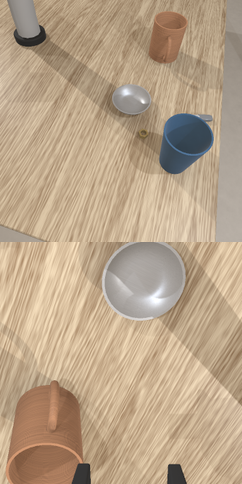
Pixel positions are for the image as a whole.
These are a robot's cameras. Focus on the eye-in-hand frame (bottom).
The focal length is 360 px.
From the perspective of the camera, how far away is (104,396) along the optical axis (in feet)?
1.624

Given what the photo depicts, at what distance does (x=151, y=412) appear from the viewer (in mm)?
522

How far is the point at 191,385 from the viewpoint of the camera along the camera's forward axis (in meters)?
0.506

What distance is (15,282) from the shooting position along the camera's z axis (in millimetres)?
396

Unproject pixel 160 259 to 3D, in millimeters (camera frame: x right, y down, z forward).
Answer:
(44, -115, 400)

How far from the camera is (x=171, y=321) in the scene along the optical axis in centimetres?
44.9

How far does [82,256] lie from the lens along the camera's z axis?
392 mm

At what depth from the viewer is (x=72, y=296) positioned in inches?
16.30

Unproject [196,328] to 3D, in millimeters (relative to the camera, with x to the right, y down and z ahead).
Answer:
(96, -44, 459)

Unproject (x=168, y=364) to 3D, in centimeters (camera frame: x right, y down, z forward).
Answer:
(6.3, 0.3, 48.3)

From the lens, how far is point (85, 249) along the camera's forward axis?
388 mm

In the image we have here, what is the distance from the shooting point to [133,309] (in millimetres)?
418
